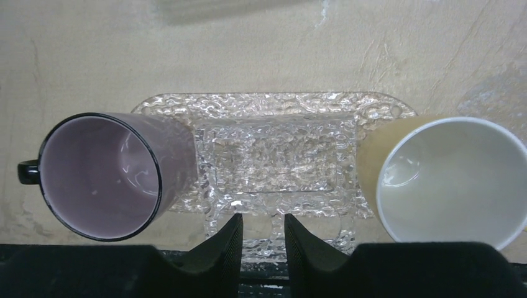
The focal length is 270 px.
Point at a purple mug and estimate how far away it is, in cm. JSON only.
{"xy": [112, 171], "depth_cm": 24.7}
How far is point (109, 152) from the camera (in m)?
0.240
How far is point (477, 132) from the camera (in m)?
0.144
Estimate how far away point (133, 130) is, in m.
0.170
